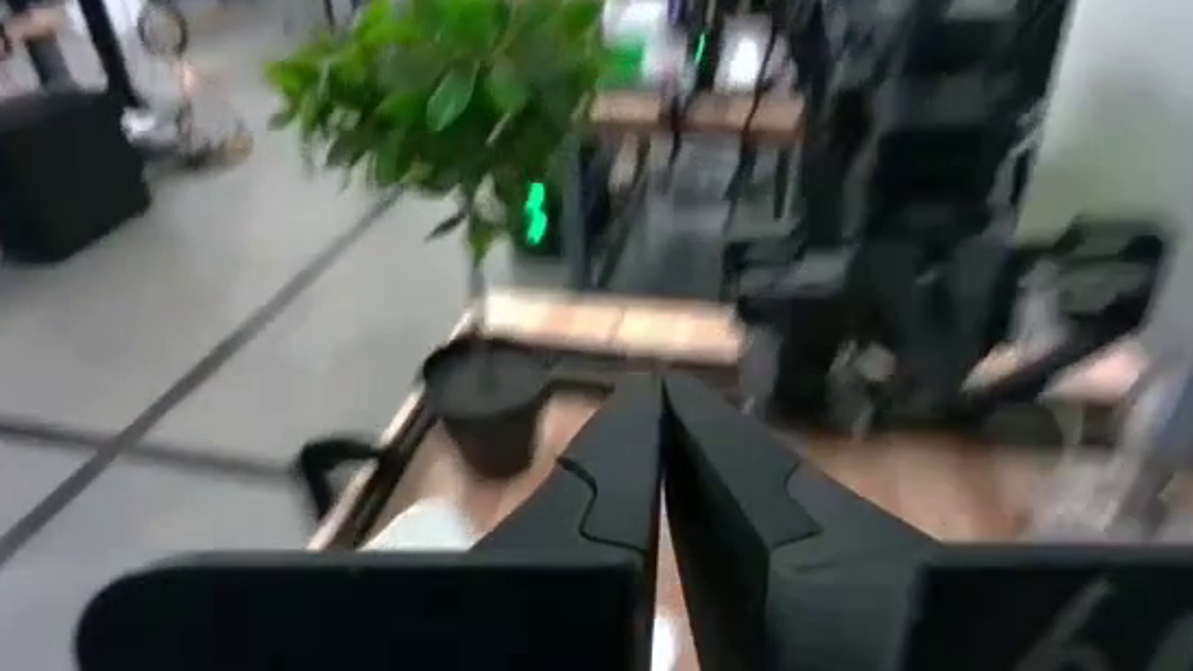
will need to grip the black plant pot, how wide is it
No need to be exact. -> 100 mm
